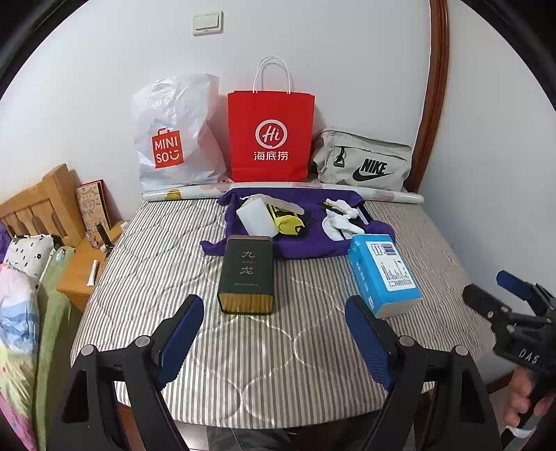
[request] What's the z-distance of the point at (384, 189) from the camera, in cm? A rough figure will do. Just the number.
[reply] 60
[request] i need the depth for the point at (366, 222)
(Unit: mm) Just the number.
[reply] 493
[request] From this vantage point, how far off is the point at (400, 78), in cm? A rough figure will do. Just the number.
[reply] 49
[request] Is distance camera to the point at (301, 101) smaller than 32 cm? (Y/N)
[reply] N
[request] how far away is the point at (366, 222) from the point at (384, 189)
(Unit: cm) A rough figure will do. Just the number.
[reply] 20
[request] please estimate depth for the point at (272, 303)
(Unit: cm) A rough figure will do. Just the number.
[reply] 30
